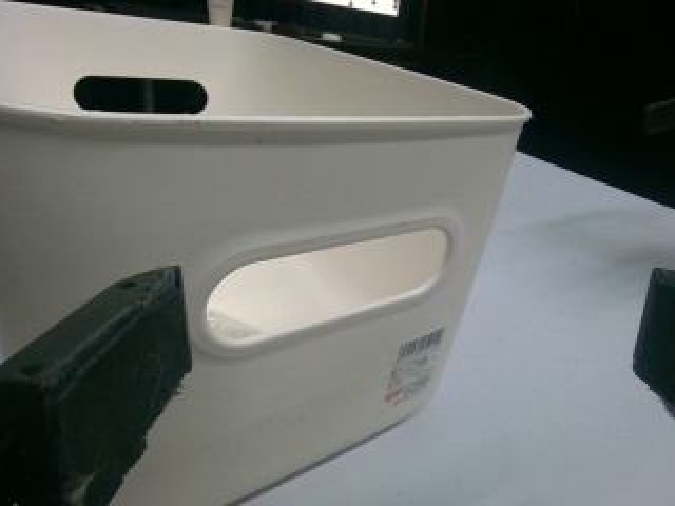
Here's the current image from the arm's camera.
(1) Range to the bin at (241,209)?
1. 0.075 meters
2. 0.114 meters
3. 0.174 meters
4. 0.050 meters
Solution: 2
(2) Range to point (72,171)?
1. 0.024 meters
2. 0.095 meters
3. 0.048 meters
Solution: 2
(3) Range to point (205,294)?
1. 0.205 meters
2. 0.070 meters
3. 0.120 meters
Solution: 3
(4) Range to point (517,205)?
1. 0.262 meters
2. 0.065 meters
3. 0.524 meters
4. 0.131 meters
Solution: 3
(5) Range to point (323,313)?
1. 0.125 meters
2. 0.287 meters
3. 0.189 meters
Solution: 2
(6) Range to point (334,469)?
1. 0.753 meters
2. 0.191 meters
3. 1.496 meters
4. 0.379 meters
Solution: 2
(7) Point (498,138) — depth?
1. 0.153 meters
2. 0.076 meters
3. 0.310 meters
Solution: 1
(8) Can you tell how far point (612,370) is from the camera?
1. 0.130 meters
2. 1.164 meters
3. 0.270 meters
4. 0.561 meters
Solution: 3
